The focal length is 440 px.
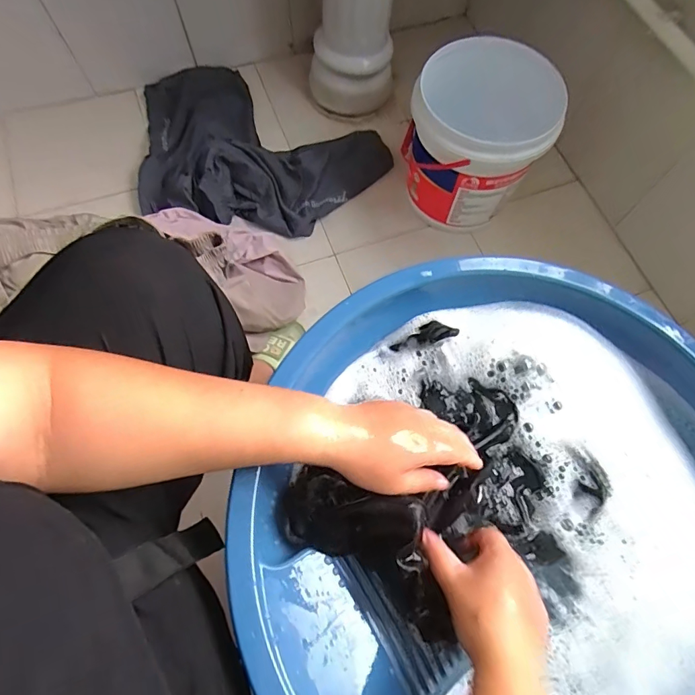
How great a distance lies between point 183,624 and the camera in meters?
0.316

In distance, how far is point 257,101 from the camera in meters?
1.101

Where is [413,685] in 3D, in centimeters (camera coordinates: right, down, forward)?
(5.3, 27.1, 35.5)

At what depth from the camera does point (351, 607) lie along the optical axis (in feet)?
1.186

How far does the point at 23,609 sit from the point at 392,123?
114.2cm

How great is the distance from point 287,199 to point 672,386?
2.542ft

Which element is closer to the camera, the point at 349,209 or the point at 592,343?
the point at 592,343

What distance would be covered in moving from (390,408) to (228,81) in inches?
38.92

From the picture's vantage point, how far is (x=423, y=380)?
1.528 feet

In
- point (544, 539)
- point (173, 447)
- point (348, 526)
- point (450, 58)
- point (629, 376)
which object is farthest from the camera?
point (450, 58)

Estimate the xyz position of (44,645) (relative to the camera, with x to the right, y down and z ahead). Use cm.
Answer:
(-12.6, 12.4, 18.4)

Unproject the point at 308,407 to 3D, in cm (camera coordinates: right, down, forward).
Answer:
(-3.0, 4.7, 34.4)

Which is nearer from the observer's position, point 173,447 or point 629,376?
point 173,447

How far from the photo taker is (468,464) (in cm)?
38.1

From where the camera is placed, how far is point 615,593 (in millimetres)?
395

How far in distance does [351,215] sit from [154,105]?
0.547m

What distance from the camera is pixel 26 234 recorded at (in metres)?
0.683

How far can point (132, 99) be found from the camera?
3.555ft

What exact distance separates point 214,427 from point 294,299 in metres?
0.543

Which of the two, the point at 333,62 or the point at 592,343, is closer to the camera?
the point at 592,343

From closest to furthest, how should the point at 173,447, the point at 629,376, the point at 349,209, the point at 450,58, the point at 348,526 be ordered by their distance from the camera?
the point at 173,447, the point at 348,526, the point at 629,376, the point at 450,58, the point at 349,209

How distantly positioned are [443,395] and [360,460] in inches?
6.34

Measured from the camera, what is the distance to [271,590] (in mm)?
348
